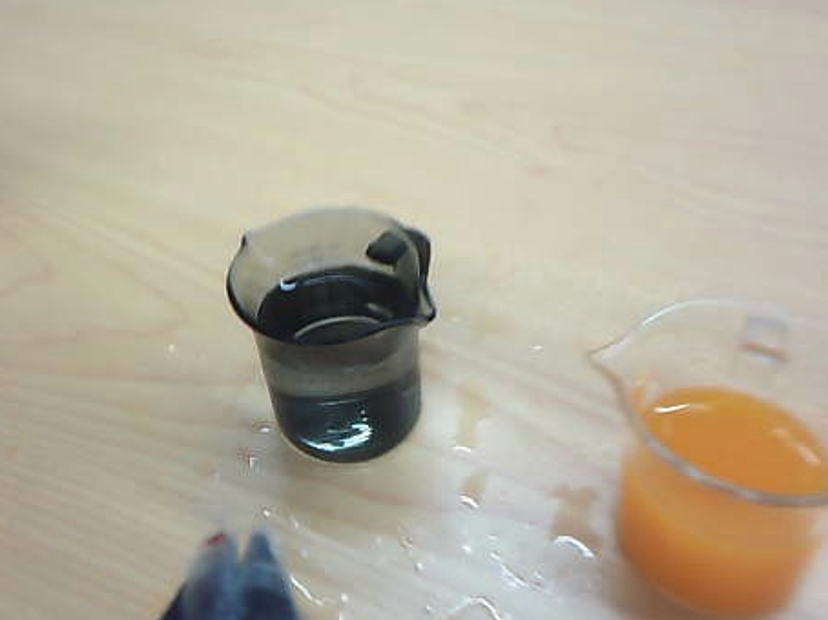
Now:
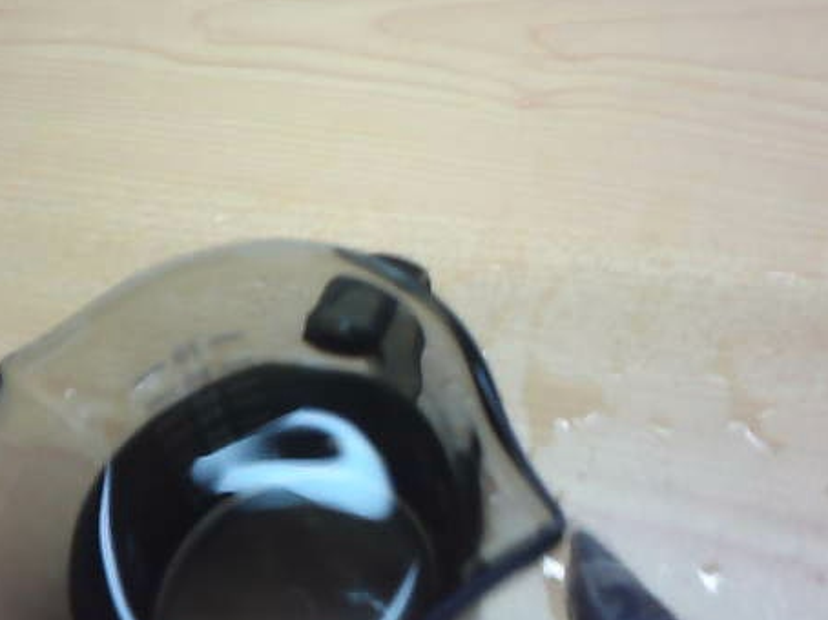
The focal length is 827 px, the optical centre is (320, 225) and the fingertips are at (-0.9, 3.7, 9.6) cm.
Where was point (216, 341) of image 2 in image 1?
[328, 246]
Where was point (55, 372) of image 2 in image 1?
[264, 244]
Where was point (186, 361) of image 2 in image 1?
[315, 251]
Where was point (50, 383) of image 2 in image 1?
[262, 248]
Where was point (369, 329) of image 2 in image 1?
[392, 254]
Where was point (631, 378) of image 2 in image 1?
[533, 321]
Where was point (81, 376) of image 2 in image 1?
[273, 248]
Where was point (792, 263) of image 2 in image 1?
[641, 282]
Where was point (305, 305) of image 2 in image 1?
[369, 239]
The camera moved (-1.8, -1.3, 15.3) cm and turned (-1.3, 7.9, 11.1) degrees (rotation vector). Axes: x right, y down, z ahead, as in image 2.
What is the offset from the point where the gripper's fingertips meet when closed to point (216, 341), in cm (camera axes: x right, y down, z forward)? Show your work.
Same point in image 1: (328, 246)
Lens distortion: small
Corrected for the turn = (328, 246) rotated by (1.3, -7.9, -11.1) degrees = (216, 237)
Parallax in y = 237 − 341 = -104 px
Pixels from centre = 237 − 225 = 12 px
Depth = (focal length × move down − pixels from centre × move ahead) / parallax = (827 × (-1.3) − 12 × 15.3) / (-104) = (-1075.1 − 183.6) / (-104) = -1258.7 / (-104) = 12.1 cm
Right of the camera = (x − centre x) × depth / focal length = (216 − 320) × 12.1 / 827 = -1.5 cm
Down from the camera = (y − centre y) × depth / focal length = (341 − 225) × 12.1 / 827 = 1.7 cm
Offset = (right, down, depth) − fingertips = (-1.5, 1.7, 12.1) − (-0.9, 3.7, 9.6) = (-0.6, -2.0, 2.5) cm
Between the fingers? no
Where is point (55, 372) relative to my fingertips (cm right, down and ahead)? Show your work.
Same point in image 1: (264, 244)
Lens distortion: small
Corrected for the turn = (264, 244) rotated by (1.3, -7.9, -11.1) degrees = (151, 247)
Parallax in y = 247 − 372 = -125 px
Pixels from centre = 247 − 225 = 22 px
Depth = (focal length × move down − pixels from centre × move ahead) / parallax = (827 × (-1.3) − 22 × 15.3) / (-125) = (-1075.1 − 336.6) / (-125) = -1411.7 / (-125) = 11.3 cm
Right of the camera = (x − centre x) × depth / focal length = (55 − 320) × 11.3 / 827 = -3.6 cm
Down from the camera = (y − centre y) × depth / focal length = (372 − 225) × 11.3 / 827 = 2.0 cm
Offset = (right, down, depth) − fingertips = (-3.6, 2.0, 11.3) − (-0.9, 3.7, 9.6) = (-2.7, -1.7, 1.7) cm
Between the fingers? no
